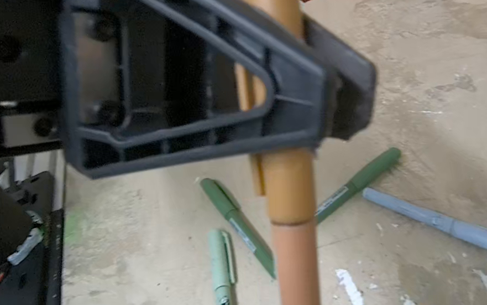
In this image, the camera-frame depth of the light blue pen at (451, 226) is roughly 27.0 cm.
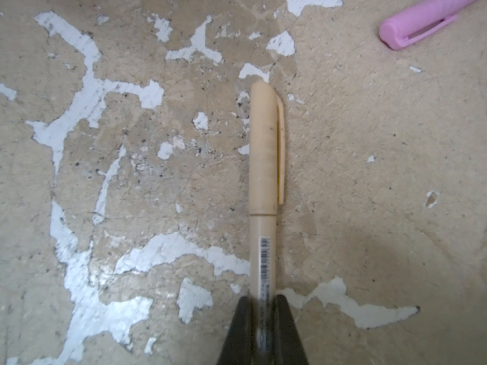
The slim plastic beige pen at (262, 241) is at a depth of 9.2 cm.
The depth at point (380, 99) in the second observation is 11.7 cm.
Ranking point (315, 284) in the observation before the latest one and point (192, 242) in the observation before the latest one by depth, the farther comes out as point (192, 242) in the observation before the latest one.
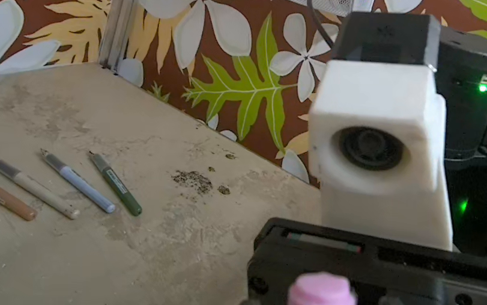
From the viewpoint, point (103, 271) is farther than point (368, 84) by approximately 33.2 cm.
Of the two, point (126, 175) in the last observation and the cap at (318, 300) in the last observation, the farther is point (126, 175) in the last observation.
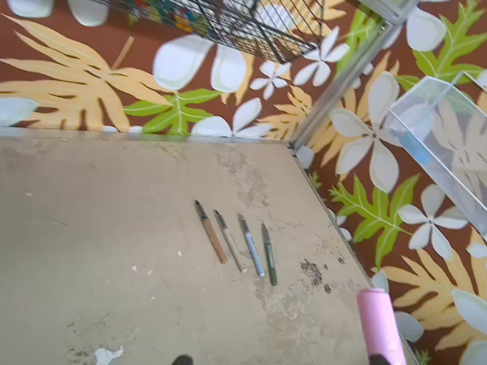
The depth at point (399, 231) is 69.3 cm.
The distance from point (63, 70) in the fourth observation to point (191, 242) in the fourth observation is 30.2 cm.
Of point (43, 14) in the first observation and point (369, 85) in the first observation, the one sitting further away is point (43, 14) in the first observation.
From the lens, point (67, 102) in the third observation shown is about 66.8 cm away.
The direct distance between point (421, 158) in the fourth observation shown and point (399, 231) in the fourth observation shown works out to 20.7 cm.
